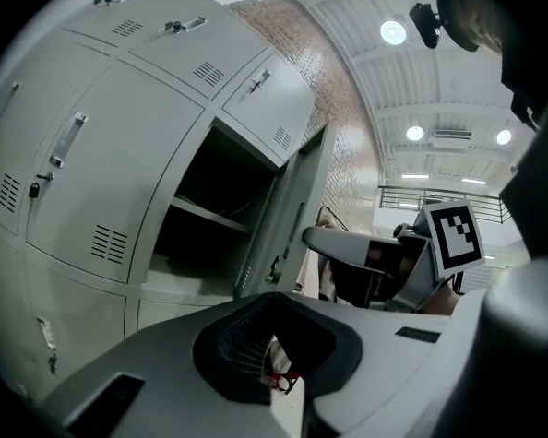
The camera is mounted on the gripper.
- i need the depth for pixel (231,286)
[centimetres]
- About 40.8 cm.
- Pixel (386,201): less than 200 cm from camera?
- No.
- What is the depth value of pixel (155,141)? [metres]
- About 0.202 m.
